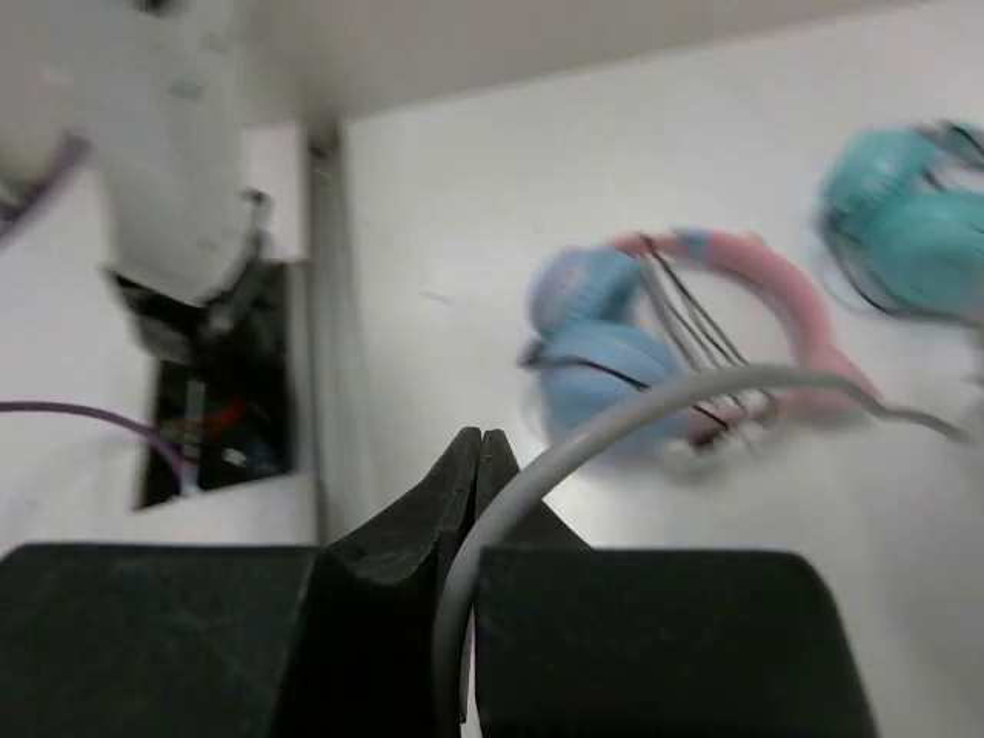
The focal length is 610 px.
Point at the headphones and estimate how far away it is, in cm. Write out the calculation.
Pixel: (914, 229)
Edge pixels: (902, 129), (902, 302)
Size in pixels = 302 − 129 = 173 px
Real size ≈ 12.5 cm
Distance = focal length × real size / size in pixels = 610 × 12.5 / 173 = 44.1 cm
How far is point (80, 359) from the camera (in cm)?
49.4
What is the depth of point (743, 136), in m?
0.56
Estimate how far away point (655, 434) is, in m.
0.37
